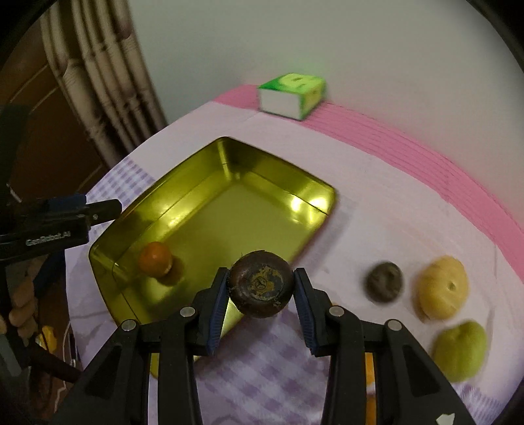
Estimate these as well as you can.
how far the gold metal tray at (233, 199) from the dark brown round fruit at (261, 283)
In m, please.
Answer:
0.164
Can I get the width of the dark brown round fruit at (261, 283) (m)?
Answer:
0.036
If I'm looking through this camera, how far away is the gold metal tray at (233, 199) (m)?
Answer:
0.252
